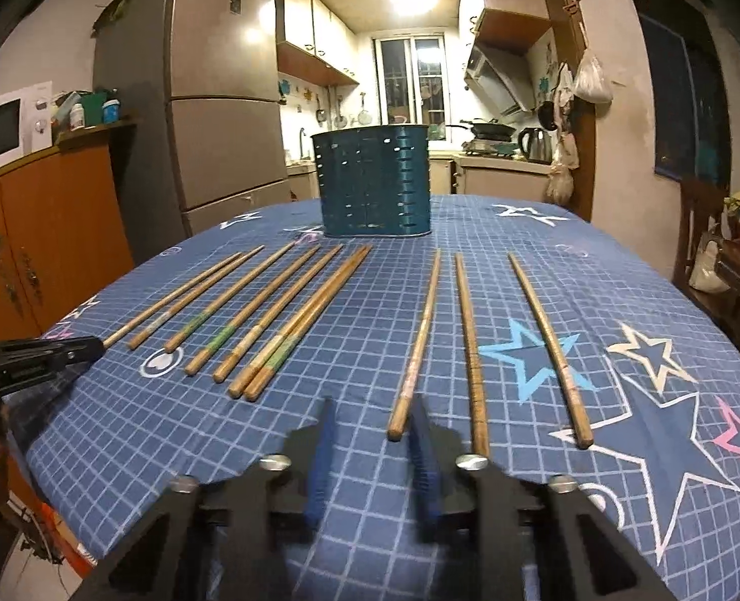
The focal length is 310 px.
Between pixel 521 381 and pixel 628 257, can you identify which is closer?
pixel 521 381

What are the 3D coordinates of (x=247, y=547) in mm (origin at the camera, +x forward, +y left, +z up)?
(44, 25, -49)

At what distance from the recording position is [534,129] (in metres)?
1.299

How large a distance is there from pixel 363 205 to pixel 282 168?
95.8 cm

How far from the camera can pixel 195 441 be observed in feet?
0.388

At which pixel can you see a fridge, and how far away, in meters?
[225,120], 0.803 meters

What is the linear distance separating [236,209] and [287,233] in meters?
0.620

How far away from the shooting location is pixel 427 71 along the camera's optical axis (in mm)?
2700

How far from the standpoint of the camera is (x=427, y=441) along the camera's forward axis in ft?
0.292

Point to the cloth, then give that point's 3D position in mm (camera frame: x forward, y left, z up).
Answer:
(120, 433), at (118, 139, -70)

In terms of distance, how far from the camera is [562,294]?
217 mm

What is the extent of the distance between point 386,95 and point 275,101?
2.451 metres

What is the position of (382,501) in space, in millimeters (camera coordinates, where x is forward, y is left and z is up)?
(92, -4, -70)

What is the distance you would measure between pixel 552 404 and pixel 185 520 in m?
0.148

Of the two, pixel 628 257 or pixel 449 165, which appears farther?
pixel 449 165

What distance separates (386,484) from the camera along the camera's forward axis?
9.8cm

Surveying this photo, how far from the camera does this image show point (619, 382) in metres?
0.124

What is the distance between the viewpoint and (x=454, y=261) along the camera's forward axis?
292 mm

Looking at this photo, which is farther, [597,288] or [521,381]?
[597,288]
